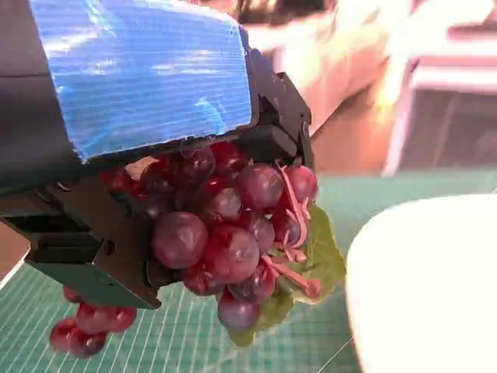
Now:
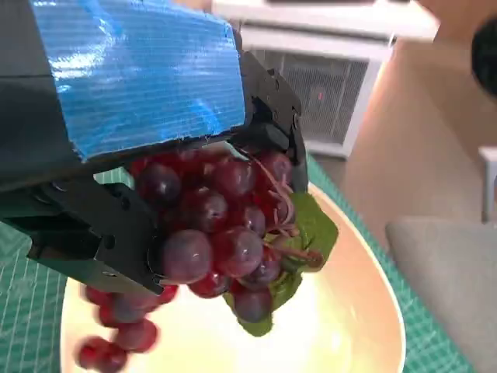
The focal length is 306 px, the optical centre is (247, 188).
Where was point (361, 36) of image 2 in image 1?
out of view
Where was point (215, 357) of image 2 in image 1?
out of view
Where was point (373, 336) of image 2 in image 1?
out of view
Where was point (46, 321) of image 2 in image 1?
[292, 336]
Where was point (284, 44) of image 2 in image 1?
[471, 76]
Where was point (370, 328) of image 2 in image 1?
out of view
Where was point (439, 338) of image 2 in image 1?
out of view
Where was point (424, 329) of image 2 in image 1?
out of view
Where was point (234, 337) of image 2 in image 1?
out of view
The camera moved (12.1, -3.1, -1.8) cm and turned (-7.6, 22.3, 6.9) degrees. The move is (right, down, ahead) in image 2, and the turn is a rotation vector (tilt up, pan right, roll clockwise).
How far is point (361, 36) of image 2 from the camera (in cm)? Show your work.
Match in image 1: out of view, so can't triangulate
Estimated depth ≈ 110.2 cm
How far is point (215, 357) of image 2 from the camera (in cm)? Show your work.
Match in image 1: out of view, so can't triangulate
Estimated depth ≈ 23.6 cm
